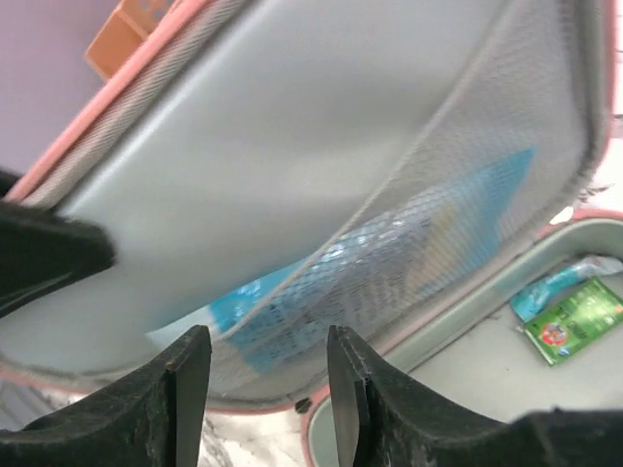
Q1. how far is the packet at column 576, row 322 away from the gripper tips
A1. 24.4cm in a straight line.

